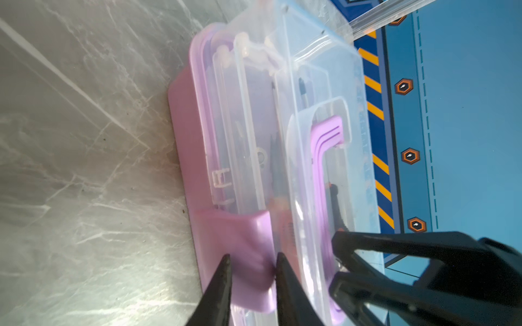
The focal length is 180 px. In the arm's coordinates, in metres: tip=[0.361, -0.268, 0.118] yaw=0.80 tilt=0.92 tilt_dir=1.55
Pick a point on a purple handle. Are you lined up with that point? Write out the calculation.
Purple handle: at (327, 136)
Where the gripper would land, going straight down: (253, 265)
Offset right in the picture ≈ 0.048 m
Offset up in the picture ≈ 0.068 m
Picture right, in the arm's axes = (cos(yaw), sin(yaw)) = (cos(0.80), sin(0.80)) = (0.697, 0.717)
Picture up, in the arm's axes = (-sin(yaw), cos(yaw)) = (-0.717, 0.697)
Move = offset right × picture right + offset up × picture up = 0.048 × (0.697, 0.717) + 0.068 × (-0.717, 0.697) = (-0.015, 0.082) m
New position = tip + move = (0.361, -0.268) + (-0.015, 0.082) = (0.346, -0.186) m
Length of the move = √((-0.015)² + 0.082²) = 0.083 m
Lined up (within 0.02 m)? 0.083 ≥ 0.02, so no
